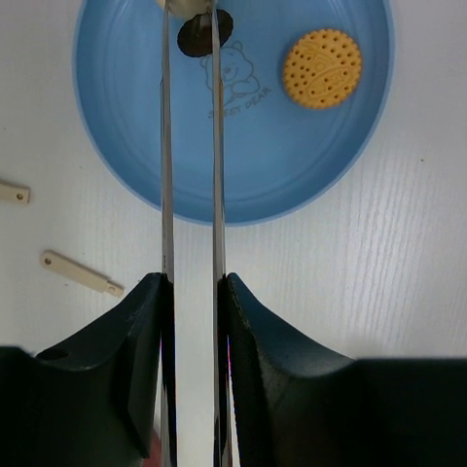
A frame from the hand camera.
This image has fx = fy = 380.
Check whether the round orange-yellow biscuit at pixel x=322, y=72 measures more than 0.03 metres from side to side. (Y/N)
Y
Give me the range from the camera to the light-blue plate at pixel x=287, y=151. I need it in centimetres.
That's 26.4 centimetres.
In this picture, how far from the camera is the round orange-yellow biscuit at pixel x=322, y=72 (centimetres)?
Its depth is about 23.9 centimetres.
